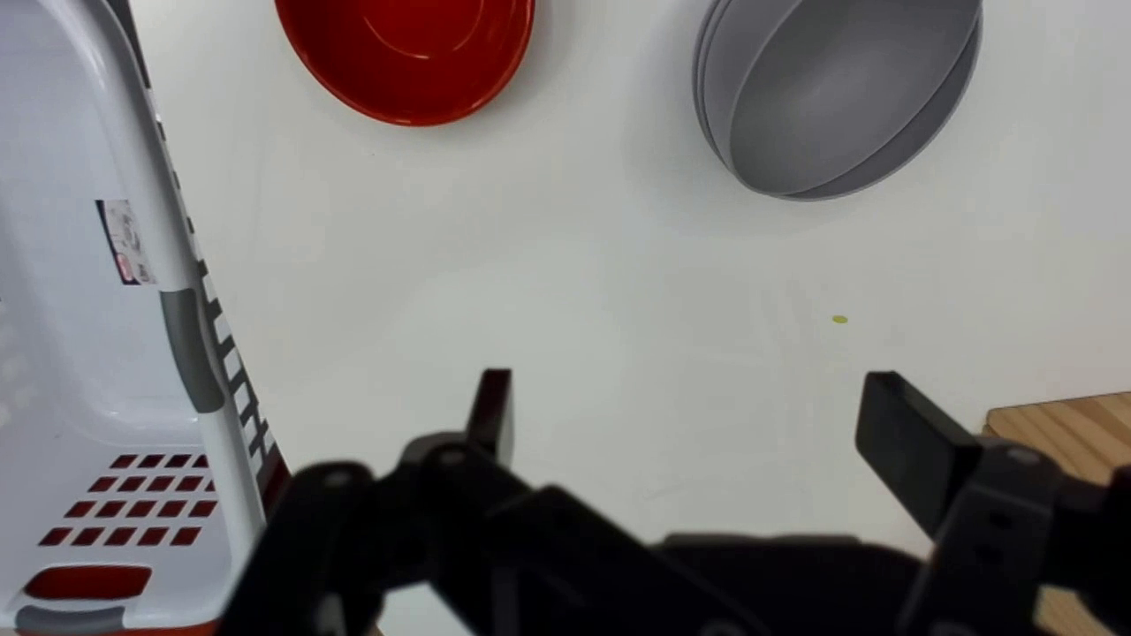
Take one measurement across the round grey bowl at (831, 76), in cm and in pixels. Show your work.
Real size: about 16.8 cm
Edges: (696, 99), (959, 99)
Apparent size = 959 - 696 = 263 px
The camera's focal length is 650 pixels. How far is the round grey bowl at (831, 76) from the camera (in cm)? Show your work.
Distance = focal length * real size / apparent size = 650 * 16.8 / 263 = 41.5 cm
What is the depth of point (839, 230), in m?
0.542
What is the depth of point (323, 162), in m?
0.505
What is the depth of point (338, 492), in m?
0.104
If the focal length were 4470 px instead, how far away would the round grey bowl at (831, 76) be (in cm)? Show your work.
Distance = focal length * real size / apparent size = 4470 * 16.8 / 263 = 285.5 cm
